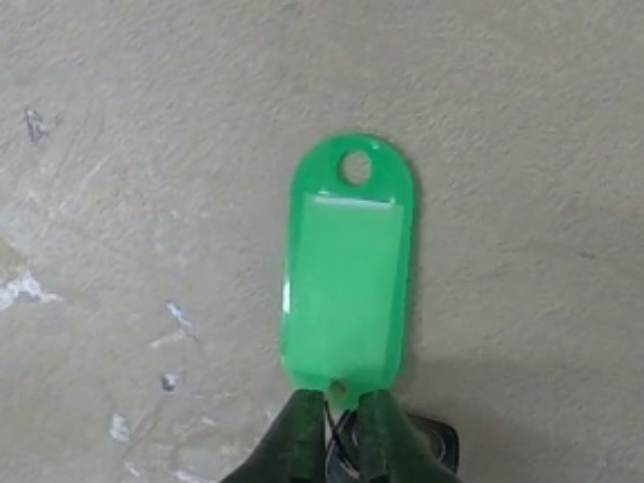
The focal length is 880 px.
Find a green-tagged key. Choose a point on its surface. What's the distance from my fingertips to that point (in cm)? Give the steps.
Where the fingertips would meet: pixel (340, 407), depth ≈ 15.0 cm
Green-tagged key: pixel (355, 192), depth ≈ 15.4 cm
Ahead = object depth - fingertip depth = 15.4 - 15.0 = 0.4 cm
Right of the fingertips ≈ 0.3 cm
Down from the fingertips ≈ -3.7 cm
Total distance = √(ahead² + right² + down²) = √(0.4² + 0.3² + (-3.7)²) = 3.7 cm
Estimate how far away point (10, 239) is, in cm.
16.6
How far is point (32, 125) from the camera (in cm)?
16.2
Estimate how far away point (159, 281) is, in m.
0.163
